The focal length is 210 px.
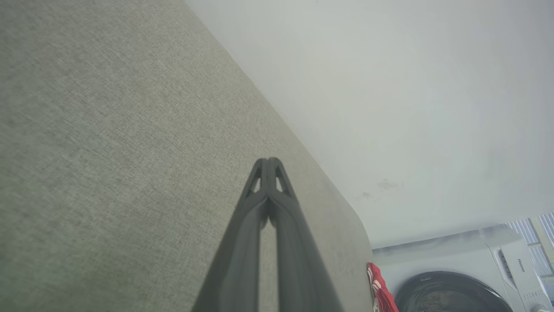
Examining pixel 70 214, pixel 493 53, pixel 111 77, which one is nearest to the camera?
pixel 70 214

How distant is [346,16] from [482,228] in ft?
3.865

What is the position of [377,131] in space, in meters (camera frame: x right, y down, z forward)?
(0.335, -0.057, 0.693)

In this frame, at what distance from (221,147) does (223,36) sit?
0.435 m

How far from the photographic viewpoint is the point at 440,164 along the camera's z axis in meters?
0.757

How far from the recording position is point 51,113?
0.425ft

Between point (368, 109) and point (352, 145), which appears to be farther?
point (352, 145)

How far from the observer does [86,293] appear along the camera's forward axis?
11.5 centimetres

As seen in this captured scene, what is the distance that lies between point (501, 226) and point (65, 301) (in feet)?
4.719

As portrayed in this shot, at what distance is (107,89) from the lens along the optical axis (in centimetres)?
16.6

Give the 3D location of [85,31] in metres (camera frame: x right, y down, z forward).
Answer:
(-0.159, -0.097, 0.169)

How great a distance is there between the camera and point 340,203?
50.3 centimetres

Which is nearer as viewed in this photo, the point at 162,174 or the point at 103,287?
the point at 103,287

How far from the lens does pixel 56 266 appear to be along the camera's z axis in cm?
10.9

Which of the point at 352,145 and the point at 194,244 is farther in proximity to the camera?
the point at 352,145

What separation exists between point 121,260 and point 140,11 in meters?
0.256

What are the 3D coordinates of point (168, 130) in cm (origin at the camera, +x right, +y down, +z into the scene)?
(-10.0, -1.7, 19.7)

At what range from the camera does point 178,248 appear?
6.50 inches

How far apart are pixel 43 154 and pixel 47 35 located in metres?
0.094

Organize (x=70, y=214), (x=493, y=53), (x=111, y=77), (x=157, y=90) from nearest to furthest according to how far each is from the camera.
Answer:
(x=70, y=214) → (x=111, y=77) → (x=157, y=90) → (x=493, y=53)

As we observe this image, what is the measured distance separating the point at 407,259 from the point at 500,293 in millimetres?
370

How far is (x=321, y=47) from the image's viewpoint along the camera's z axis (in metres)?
0.550

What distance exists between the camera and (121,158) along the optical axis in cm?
15.5
